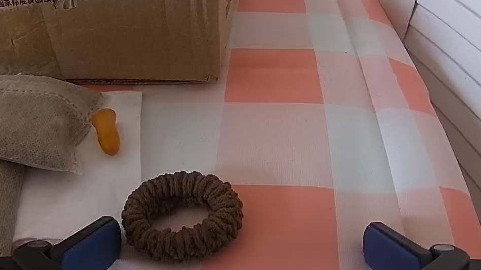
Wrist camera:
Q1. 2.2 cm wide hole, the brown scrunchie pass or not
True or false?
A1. False

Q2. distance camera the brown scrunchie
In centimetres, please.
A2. Approx. 15.3 cm

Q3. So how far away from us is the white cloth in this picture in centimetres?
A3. Approx. 15.4 cm

